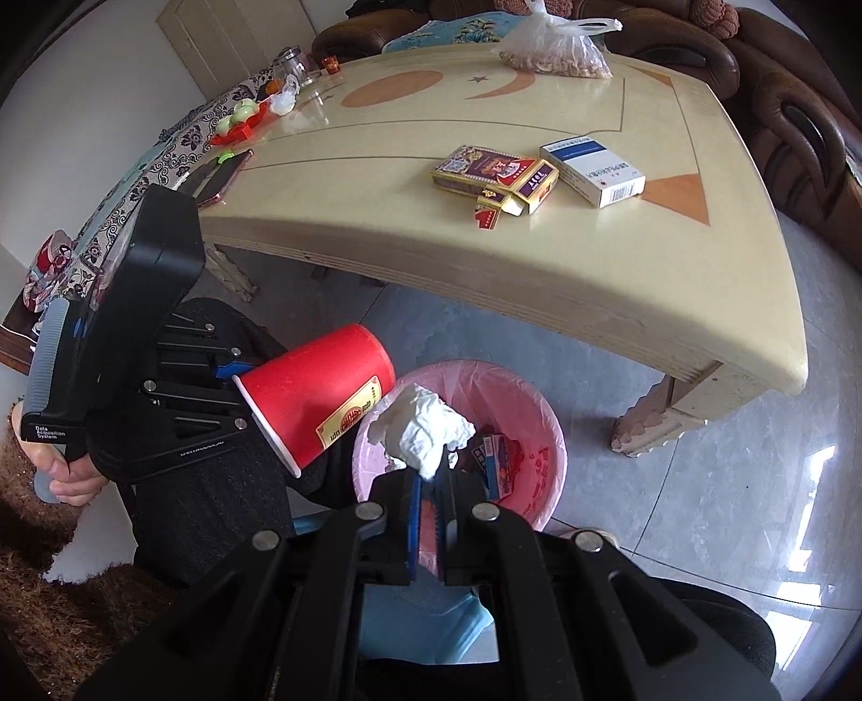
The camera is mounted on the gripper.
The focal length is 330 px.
Query: Suppose a lens blur is added that grows stronger with distance from the camera. Which of the cup or the crumpled white tissue would be more blurred?
Result: the cup
Query: In a camera coordinate system whose z axis points into the scene, would the phone sit at a higher z than the crumpled white tissue?
Result: yes
Query: Facing the camera, which way do I nudge the crumpled white tissue so it gets nearer the phone, my right or left?
Result: right
